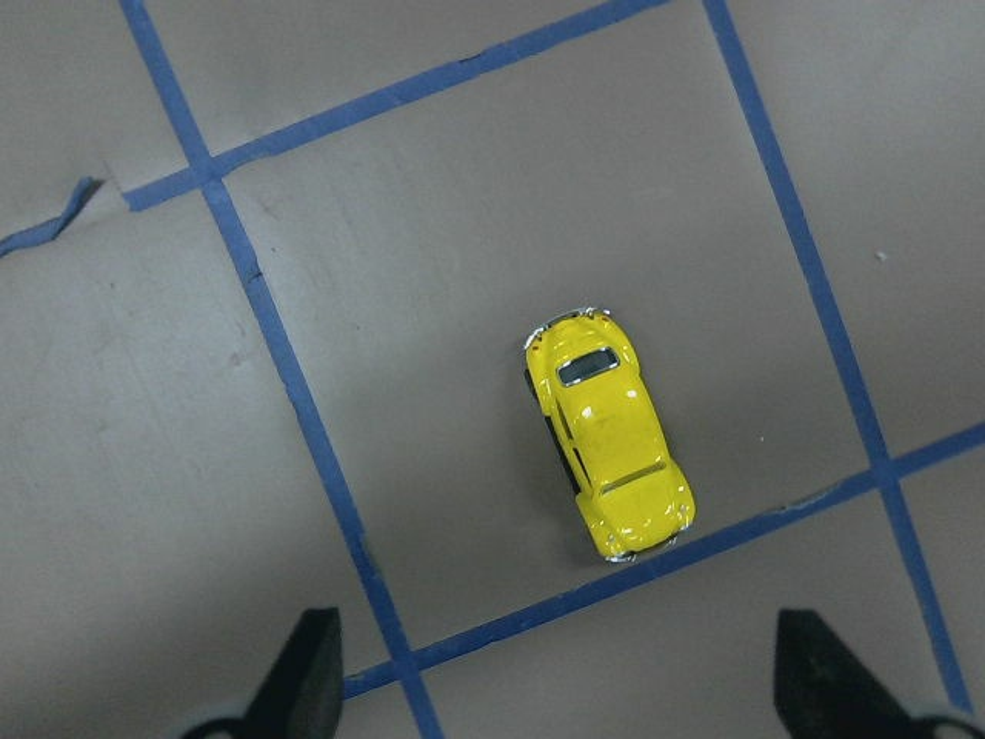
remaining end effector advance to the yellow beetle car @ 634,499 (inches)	5.3
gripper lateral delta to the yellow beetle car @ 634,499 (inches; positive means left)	-1.8
